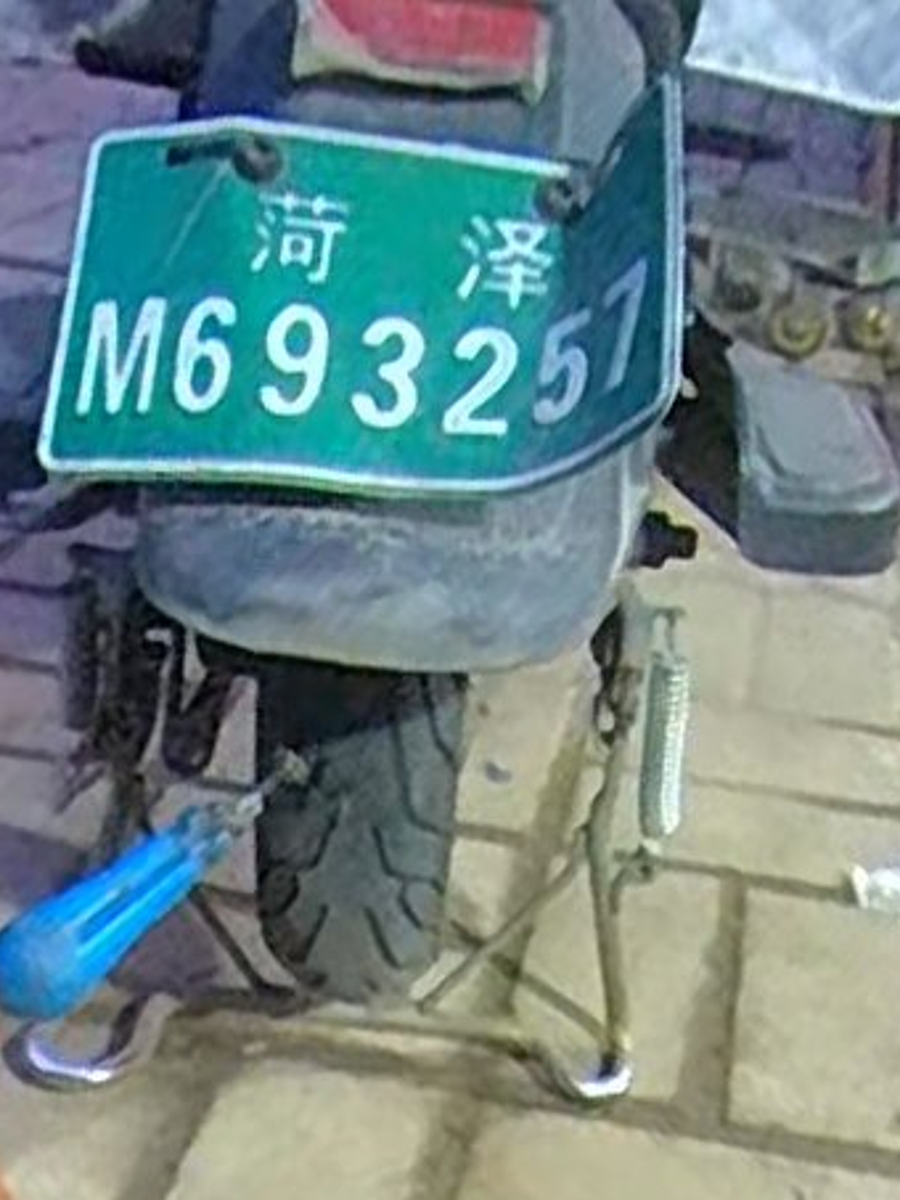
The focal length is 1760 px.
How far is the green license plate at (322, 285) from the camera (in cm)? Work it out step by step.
Opposite edges: (54, 343), (685, 285)
Actual span ≈ 16.5 cm
Span in pixels = √((685 − 54)² + (343 − 285)²) = 634 px
Distance = focal length × actual span / span in pixels = 1760 × 16.5 / 634 = 45.8 cm
